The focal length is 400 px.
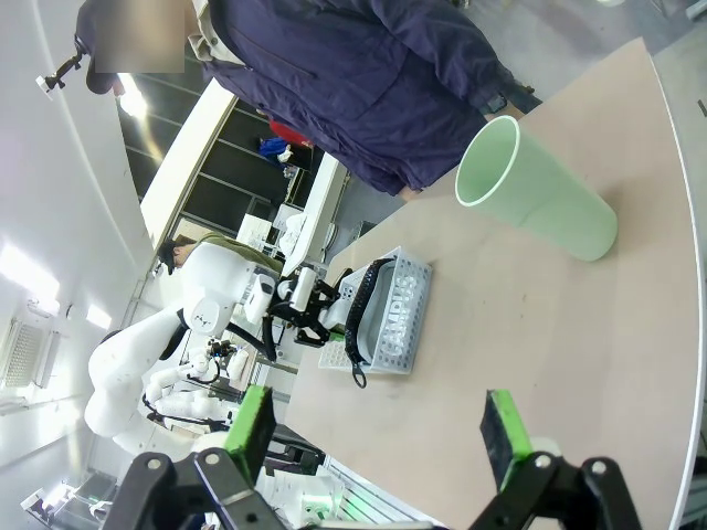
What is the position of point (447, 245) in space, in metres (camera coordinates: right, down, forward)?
(0.158, -0.048, 0.664)

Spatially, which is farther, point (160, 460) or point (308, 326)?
point (308, 326)

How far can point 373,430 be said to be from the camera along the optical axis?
2.210 ft

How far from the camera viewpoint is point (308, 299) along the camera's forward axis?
2.449 ft

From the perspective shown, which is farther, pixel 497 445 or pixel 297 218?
pixel 297 218

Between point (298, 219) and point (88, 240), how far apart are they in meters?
2.172

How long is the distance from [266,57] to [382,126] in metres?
0.264

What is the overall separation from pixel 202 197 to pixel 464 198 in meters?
6.228

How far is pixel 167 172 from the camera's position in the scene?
568.3cm

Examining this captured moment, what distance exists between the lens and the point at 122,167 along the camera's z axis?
10.701ft

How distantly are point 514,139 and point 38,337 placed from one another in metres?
3.444

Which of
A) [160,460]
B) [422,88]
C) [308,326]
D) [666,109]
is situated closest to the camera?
[160,460]

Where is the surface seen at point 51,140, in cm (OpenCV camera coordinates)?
(-186.5, -81.8, 185.5)

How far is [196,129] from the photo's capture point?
18.670 feet

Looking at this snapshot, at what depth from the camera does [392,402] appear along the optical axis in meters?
0.649

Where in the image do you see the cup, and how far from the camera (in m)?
(541, 198), 0.303 m

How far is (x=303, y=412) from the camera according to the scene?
1.084 metres

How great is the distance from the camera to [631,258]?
315 millimetres
